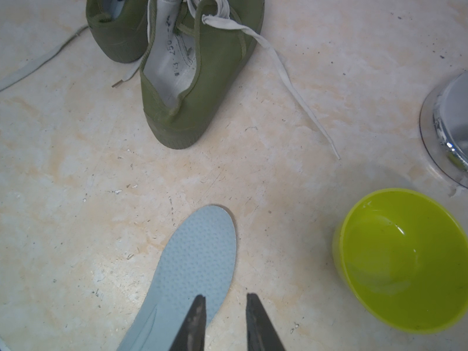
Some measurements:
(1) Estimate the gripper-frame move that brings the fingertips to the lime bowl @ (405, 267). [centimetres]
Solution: 18.4 centimetres to the right / 7.5 centimetres down / 8.6 centimetres forward.
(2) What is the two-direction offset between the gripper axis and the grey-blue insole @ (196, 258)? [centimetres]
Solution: 3.6 centimetres to the left / 7.9 centimetres down.
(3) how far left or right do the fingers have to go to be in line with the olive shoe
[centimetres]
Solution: 4.0 centimetres to the left.
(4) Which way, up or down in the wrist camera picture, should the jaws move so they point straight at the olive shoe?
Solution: Up.
